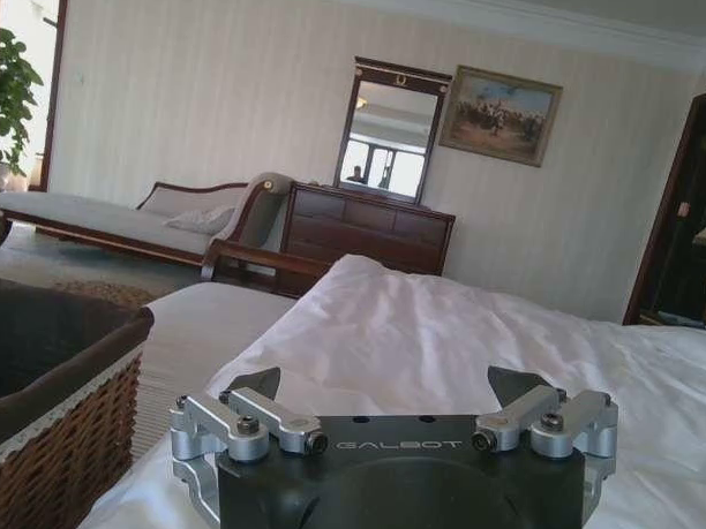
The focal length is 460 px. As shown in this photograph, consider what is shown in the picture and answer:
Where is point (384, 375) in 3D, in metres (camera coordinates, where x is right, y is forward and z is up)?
(0.045, 0.642, -0.157)

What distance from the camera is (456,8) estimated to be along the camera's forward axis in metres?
3.398

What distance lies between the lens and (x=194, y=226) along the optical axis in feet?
10.065

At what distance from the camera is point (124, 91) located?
3.636m

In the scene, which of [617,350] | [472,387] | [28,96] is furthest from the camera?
[28,96]

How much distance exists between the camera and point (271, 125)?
3.599 metres

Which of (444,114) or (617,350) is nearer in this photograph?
(617,350)

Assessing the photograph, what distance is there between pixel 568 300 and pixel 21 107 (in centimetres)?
496.9

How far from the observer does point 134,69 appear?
3.611 meters

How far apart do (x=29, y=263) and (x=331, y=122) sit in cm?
228.7

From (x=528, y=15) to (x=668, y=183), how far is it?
1632 mm

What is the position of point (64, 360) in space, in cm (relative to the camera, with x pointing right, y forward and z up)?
(-36.2, 57.0, -12.0)

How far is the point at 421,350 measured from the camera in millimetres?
786

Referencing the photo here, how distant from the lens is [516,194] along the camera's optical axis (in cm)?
353.3

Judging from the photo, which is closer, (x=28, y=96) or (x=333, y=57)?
(x=333, y=57)

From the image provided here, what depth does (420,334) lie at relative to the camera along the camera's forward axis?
0.883m

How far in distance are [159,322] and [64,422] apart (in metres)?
0.818

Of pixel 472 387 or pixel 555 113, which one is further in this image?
pixel 555 113

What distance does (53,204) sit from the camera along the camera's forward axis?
3102 mm

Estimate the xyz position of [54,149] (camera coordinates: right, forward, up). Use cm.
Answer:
(-242.4, 372.7, 93.8)

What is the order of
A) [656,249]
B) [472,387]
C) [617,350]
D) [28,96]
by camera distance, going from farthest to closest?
1. [28,96]
2. [656,249]
3. [617,350]
4. [472,387]

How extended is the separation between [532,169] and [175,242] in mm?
2664

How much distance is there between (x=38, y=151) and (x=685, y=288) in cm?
548.7
